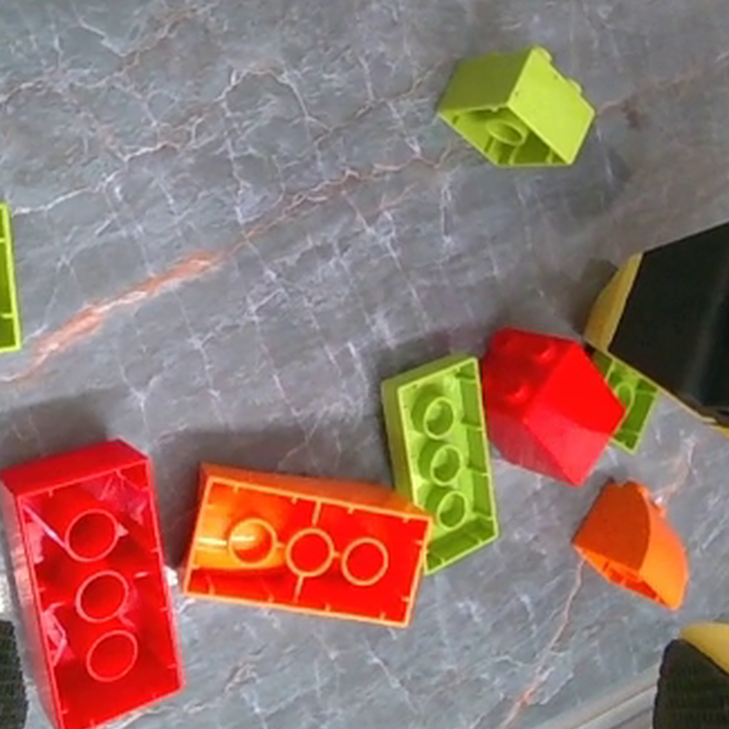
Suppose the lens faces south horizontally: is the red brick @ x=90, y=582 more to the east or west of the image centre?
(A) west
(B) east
B
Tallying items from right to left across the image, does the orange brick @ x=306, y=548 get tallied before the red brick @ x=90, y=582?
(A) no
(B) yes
B
